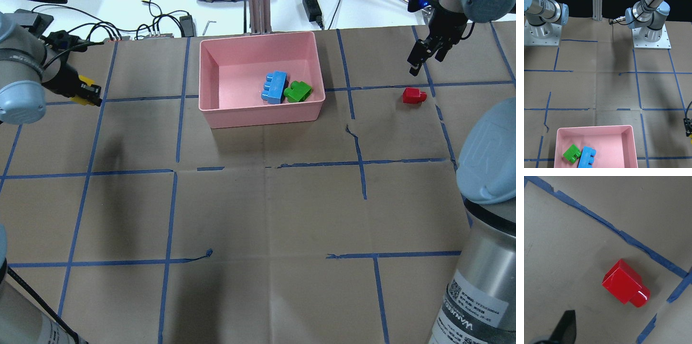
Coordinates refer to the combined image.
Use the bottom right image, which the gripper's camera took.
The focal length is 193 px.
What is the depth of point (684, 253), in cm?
23.5
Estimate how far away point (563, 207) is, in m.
0.232
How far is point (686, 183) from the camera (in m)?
0.216
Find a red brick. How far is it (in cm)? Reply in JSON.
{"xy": [626, 283], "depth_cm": 21.7}
